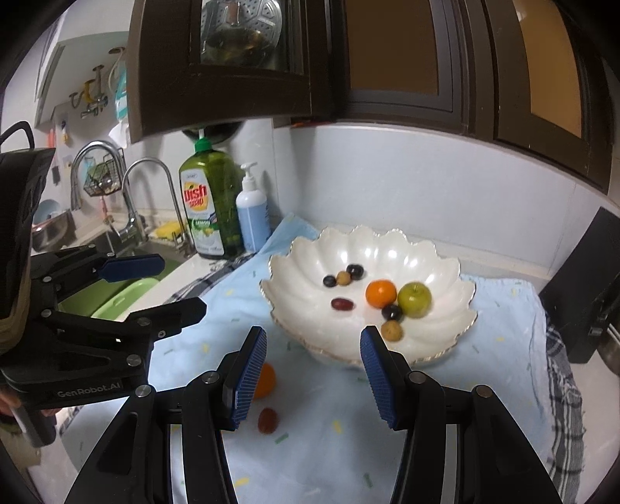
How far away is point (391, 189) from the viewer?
14.84 inches

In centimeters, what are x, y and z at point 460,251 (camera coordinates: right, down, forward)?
(26.6, -2.8, 37.6)

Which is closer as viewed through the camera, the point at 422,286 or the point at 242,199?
the point at 422,286

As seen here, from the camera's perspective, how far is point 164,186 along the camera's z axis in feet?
1.934

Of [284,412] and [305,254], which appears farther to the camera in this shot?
[305,254]

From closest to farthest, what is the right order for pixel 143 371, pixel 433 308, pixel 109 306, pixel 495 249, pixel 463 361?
pixel 143 371 < pixel 463 361 < pixel 433 308 < pixel 495 249 < pixel 109 306

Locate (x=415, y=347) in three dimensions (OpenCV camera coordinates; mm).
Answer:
(121, 97, 255)

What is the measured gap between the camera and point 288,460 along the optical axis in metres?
0.167

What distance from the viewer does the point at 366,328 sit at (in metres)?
0.113

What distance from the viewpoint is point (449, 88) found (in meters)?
0.334

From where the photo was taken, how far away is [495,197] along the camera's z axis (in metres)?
0.304

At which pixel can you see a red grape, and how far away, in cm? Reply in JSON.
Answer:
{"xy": [267, 420], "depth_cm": 19.7}

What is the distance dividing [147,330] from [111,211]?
47.28 inches

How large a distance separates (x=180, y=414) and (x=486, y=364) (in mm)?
325

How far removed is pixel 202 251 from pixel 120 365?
1.428 feet

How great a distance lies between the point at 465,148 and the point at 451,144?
25mm

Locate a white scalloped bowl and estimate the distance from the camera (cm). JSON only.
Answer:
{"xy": [446, 271], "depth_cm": 32.2}

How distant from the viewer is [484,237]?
0.346 m

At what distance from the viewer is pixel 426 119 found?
0.389m
